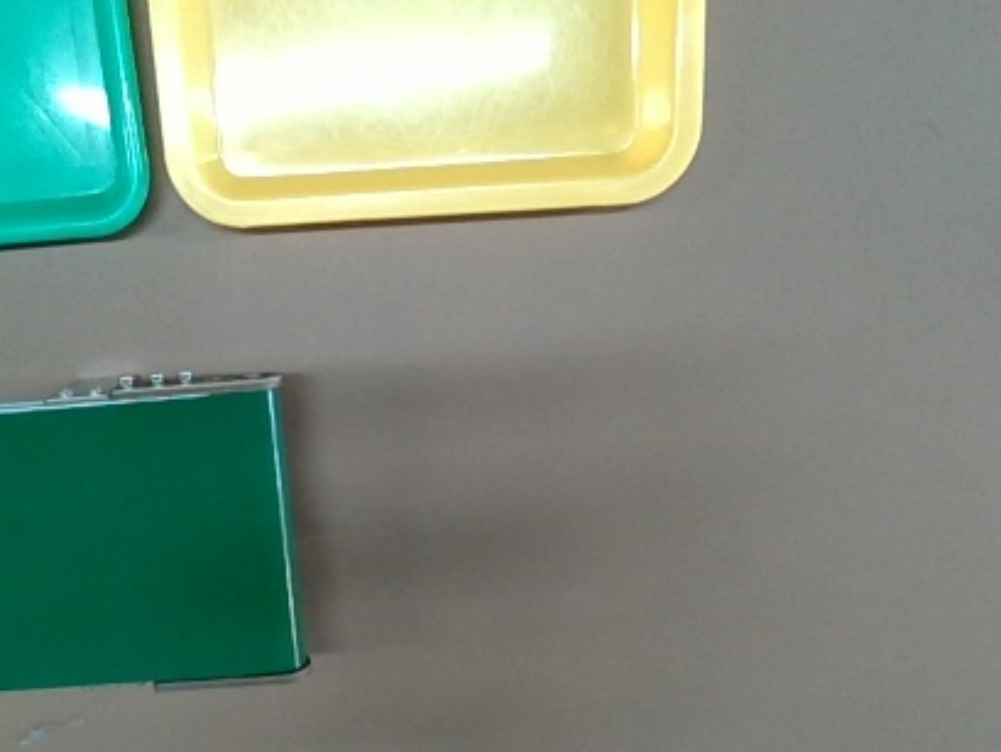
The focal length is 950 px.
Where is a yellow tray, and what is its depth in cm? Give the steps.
Location: (385, 50)
Edge pixels: (155, 53), (701, 53)
Apparent size = 701 - 155 = 546 px
Actual size ≈ 26.4 cm
Distance = focal length · actual size / apparent size = 950 · 26.4 / 546 = 45.9 cm
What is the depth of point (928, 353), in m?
0.519
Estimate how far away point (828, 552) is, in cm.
55.0
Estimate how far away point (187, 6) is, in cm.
46.0
